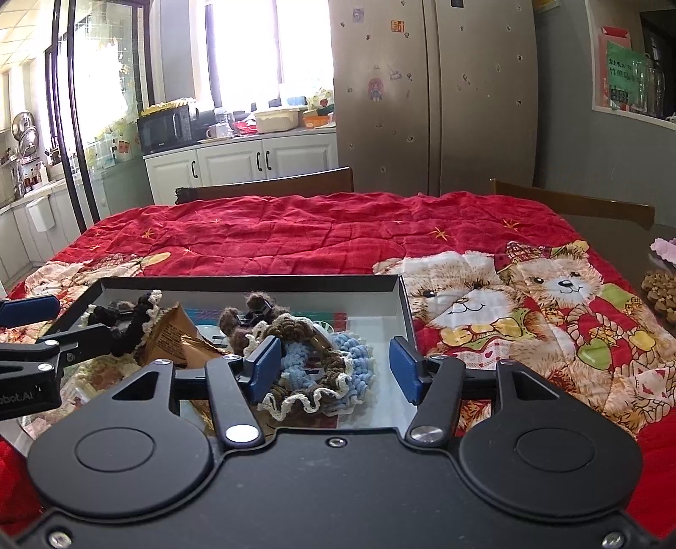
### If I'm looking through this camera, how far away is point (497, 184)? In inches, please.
Looks like 22.6 in.

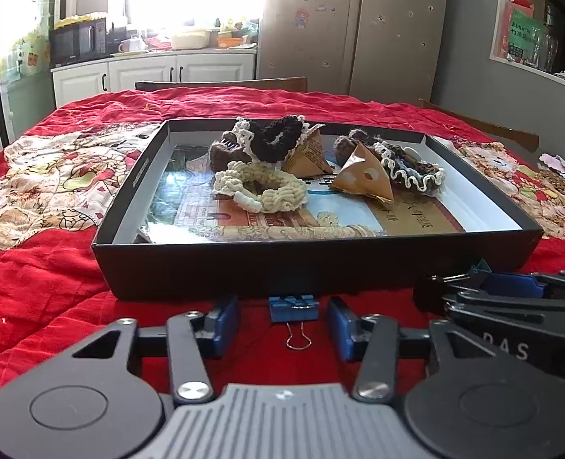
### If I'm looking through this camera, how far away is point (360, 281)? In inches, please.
Looks like 6.9 in.

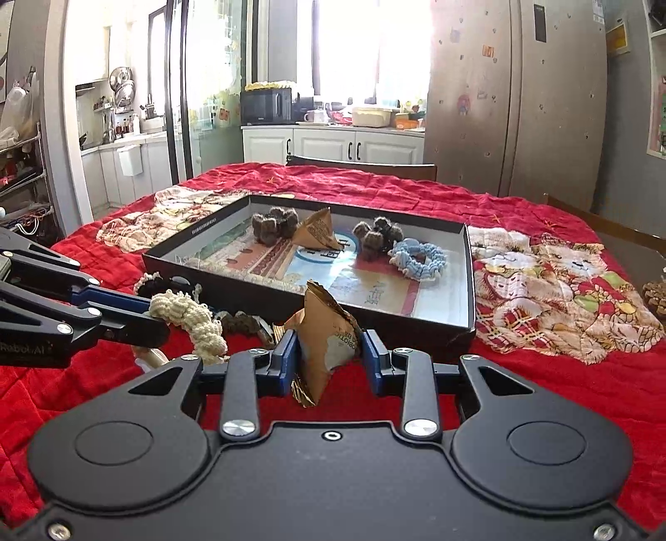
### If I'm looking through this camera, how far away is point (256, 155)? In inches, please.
Looks like 86.4 in.

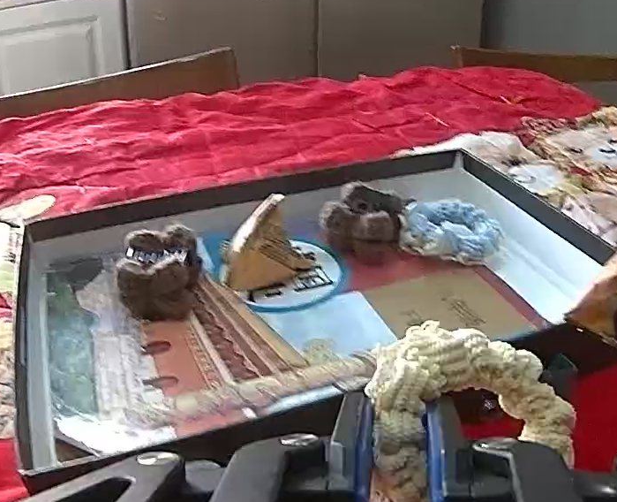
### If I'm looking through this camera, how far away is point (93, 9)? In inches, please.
Looks like 66.8 in.

